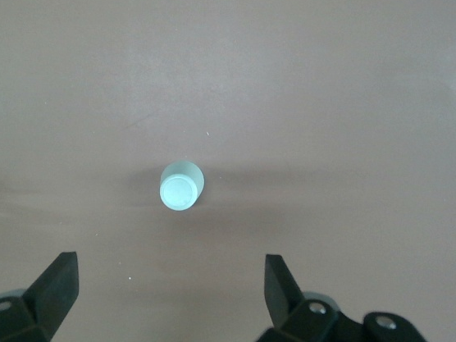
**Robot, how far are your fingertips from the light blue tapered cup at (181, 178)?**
12.1 inches

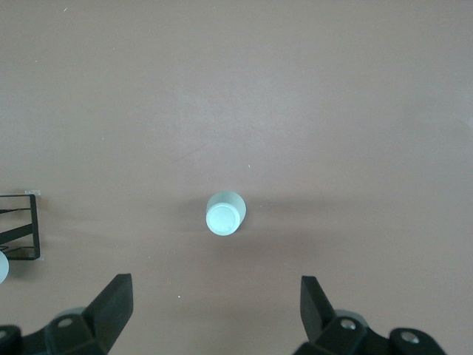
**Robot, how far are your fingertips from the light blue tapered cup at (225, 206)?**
12.1 inches

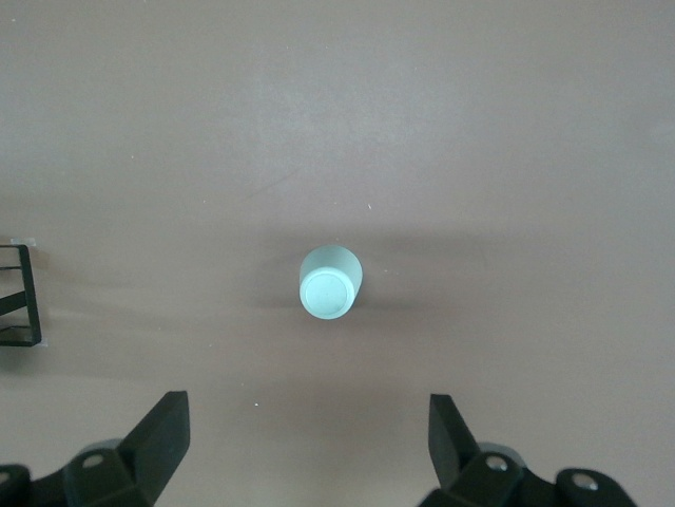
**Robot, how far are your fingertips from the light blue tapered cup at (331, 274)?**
10.0 inches

